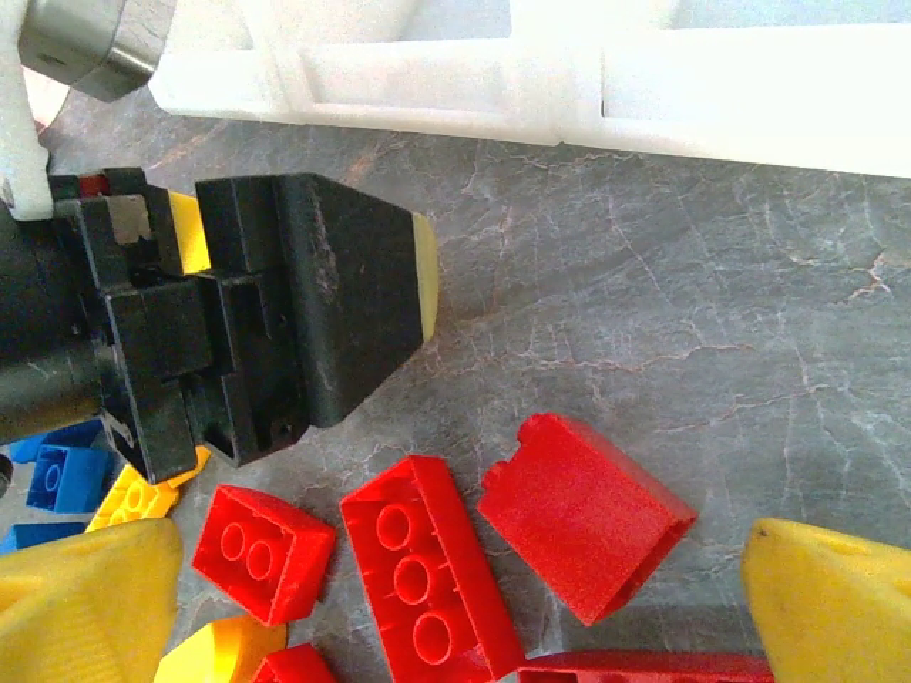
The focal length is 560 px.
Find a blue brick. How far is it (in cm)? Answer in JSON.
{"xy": [67, 480], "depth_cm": 26.8}
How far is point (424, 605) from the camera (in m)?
0.165
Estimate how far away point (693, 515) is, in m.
0.136
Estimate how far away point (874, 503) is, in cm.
12.5
